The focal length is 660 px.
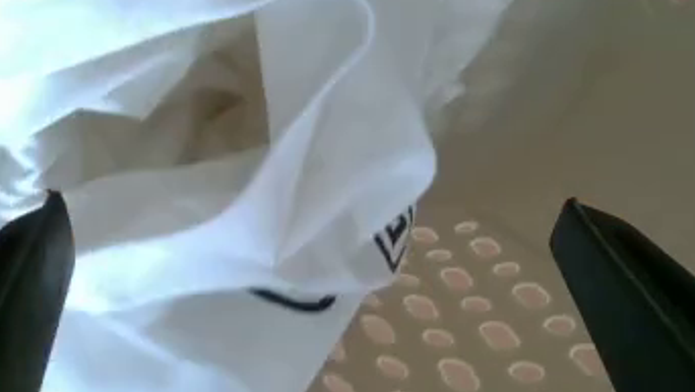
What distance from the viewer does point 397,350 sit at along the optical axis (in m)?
0.319

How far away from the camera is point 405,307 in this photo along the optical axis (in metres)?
0.357

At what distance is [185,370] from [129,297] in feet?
0.099

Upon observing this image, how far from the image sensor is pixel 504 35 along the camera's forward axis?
0.499 metres

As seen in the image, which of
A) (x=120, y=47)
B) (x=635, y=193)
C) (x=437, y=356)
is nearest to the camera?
(x=120, y=47)

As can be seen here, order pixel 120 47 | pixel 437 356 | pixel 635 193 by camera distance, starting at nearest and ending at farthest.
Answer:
1. pixel 120 47
2. pixel 437 356
3. pixel 635 193

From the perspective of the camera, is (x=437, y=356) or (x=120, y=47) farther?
(x=437, y=356)

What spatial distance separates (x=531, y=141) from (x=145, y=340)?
0.363m

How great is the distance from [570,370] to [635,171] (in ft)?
0.498

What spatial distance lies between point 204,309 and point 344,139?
6.9cm

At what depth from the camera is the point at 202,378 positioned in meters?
0.193

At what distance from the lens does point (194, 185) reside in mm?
166

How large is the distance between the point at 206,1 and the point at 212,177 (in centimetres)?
4.3

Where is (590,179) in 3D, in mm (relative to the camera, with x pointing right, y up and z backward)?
(149, 9, -431)

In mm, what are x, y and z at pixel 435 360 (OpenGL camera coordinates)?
(42, -80, -317)

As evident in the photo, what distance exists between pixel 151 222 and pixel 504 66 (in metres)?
0.390

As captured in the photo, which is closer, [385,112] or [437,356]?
[385,112]

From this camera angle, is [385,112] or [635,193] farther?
[635,193]

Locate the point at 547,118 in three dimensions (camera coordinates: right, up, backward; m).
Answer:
(0.140, 0.053, -0.492)

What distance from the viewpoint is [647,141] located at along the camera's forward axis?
0.420 metres

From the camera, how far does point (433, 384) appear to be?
30.0 cm

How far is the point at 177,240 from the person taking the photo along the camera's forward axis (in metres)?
0.165

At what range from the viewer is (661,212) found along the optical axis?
1.244ft
